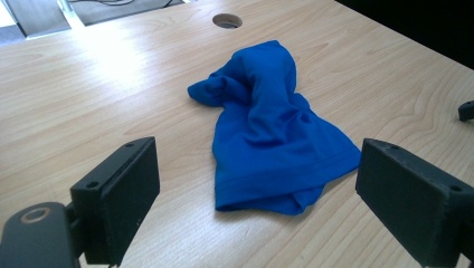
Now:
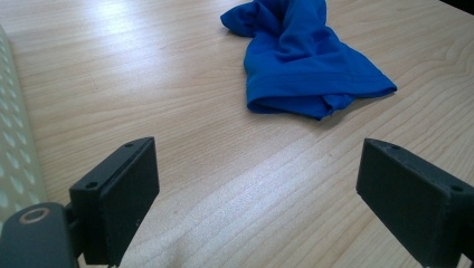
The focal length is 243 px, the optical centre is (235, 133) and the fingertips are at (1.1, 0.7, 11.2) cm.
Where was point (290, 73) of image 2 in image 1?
[259, 171]
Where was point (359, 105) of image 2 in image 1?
[330, 186]
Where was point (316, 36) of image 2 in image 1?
[285, 116]
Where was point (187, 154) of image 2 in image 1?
out of view
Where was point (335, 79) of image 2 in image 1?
[305, 173]
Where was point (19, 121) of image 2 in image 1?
out of view
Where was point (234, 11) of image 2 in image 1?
[200, 86]
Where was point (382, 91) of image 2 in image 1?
[353, 168]
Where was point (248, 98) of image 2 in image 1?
[217, 202]
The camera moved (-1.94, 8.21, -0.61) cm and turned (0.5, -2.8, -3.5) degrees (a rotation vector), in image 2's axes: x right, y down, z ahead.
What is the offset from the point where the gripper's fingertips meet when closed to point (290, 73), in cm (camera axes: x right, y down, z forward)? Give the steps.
Match in image 1: (259, 171)
Lens distortion: small
With the camera's turn undone = (259, 171) rotated by (-0.5, 2.8, 3.5) degrees = (269, 175)
Shift in y = 175 - 73 = 102 px
Pixels from centre = 175 - 133 = 42 px
Depth = (focal length * move down - pixels from centre * move ahead) / shift = (243 * 8.21 - 42 * (-0.61)) / 102 = (1995.03 - (-25.62)) / 102 = 2020.65 / 102 = 19.8 cm
Right of the camera = (x - centre x) * depth / focal length = (290 - 235) * 19.8 / 243 = 4.5 cm
Down from the camera = (y - centre y) * depth / focal length = (73 - 133) * 19.8 / 243 = -4.9 cm
Offset = (right, down, depth) - fingertips = (4.5, -4.9, 19.8) - (1.1, 0.7, 11.2) = (3.4, -5.6, 8.6) cm
Between the fingers? no
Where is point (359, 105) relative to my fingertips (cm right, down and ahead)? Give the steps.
Match in image 1: (330, 186)
Lens distortion: small
With the camera's turn undone = (330, 186) rotated by (-0.5, 2.8, 3.5) degrees = (341, 196)
Shift in y = 196 - 105 = 91 px
Pixels from centre = 196 - 133 = 63 px
Depth = (focal length * move down - pixels from centre * move ahead) / shift = (243 * 8.21 - 63 * (-0.61)) / 91 = (1995.03 - (-38.43)) / 91 = 2033.46 / 91 = 22.3 cm
Right of the camera = (x - centre x) * depth / focal length = (359 - 235) * 22.3 / 243 = 11.4 cm
Down from the camera = (y - centre y) * depth / focal length = (105 - 133) * 22.3 / 243 = -2.6 cm
Offset = (right, down, depth) - fingertips = (11.4, -2.6, 22.3) - (1.1, 0.7, 11.2) = (10.3, -3.3, 11.1) cm
Between the fingers? no
